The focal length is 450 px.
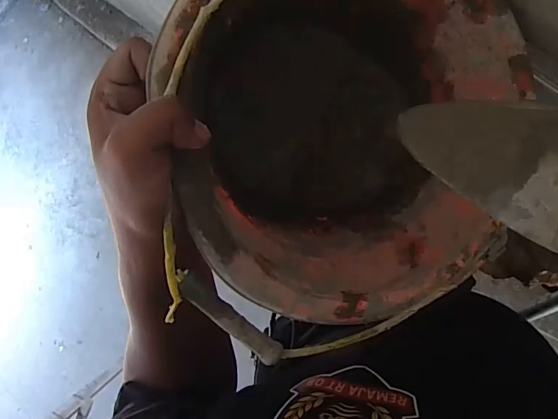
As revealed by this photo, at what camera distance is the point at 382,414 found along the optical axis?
0.242 meters

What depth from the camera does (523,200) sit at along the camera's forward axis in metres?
0.218

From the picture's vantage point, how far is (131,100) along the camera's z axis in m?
0.249

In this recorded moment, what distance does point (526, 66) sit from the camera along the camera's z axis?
311 millimetres

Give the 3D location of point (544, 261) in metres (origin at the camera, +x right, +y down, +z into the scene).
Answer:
(0.358, 0.080, 0.543)

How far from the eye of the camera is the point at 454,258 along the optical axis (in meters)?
0.330

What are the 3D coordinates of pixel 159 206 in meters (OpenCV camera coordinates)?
(-0.065, 0.000, 0.239)

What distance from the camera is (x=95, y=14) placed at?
237.4cm

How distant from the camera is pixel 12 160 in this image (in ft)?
8.107

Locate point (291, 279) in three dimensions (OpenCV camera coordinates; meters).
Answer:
(0.007, 0.046, 0.299)

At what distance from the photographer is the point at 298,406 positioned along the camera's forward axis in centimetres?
25.5

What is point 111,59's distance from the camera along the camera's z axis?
0.242m
